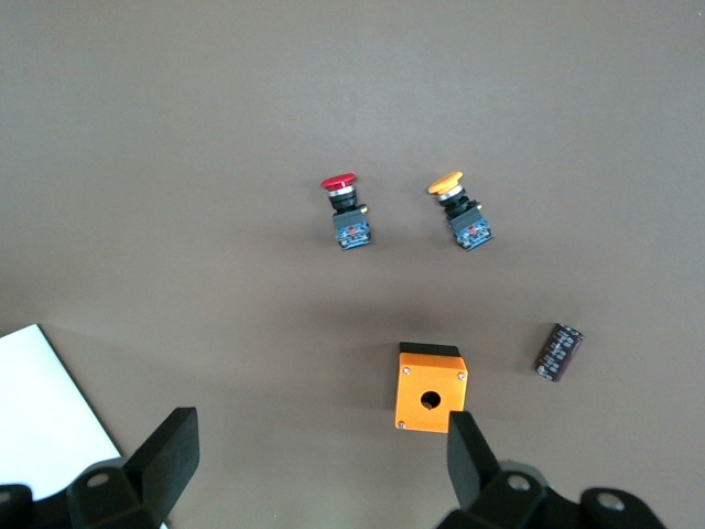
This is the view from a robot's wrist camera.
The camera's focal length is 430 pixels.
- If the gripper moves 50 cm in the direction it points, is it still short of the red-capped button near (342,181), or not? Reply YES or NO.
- NO.
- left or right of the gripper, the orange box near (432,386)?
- Right.
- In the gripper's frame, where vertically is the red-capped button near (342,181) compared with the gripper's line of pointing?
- Up: 11.5 cm.
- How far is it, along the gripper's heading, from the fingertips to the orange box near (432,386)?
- Approx. 28.5 cm.
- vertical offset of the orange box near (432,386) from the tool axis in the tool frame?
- Down: 10.4 cm.
